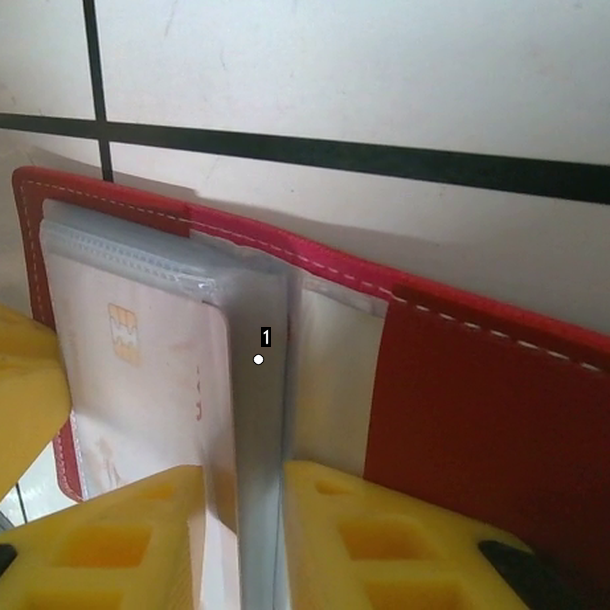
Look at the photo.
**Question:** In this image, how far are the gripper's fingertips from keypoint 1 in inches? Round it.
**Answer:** ~1 inch

